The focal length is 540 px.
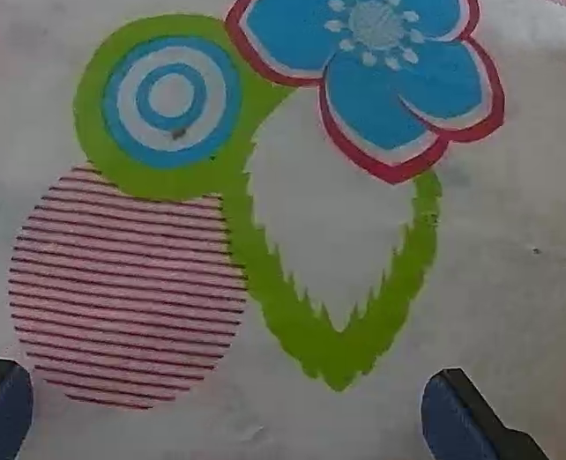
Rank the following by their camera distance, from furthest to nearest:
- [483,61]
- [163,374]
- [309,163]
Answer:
1. [483,61]
2. [309,163]
3. [163,374]

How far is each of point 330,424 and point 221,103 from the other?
8.7cm

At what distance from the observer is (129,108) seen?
0.452ft

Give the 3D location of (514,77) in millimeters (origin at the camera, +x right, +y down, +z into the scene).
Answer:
(77, -49, 162)

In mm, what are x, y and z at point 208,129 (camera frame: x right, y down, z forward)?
(-19, -26, 140)

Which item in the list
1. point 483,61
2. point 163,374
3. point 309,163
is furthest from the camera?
point 483,61

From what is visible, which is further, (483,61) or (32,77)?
(483,61)

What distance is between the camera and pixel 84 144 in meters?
0.133

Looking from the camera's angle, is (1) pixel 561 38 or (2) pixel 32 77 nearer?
(2) pixel 32 77

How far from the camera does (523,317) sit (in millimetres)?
139

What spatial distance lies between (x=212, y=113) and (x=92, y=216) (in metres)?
0.042

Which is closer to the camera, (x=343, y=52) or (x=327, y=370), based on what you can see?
(x=327, y=370)

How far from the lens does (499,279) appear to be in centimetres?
14.1

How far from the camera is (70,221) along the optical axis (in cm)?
12.7

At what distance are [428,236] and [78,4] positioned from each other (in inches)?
4.77

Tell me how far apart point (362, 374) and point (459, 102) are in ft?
0.278

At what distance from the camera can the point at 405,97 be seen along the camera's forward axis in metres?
0.152

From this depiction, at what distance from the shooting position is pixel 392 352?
0.130m

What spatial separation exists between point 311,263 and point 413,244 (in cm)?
2.8

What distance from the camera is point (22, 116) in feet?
0.434

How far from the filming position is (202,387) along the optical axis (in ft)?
0.397

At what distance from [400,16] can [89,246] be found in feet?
0.385

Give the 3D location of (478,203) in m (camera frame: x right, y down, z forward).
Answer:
(0.055, -0.007, 0.146)
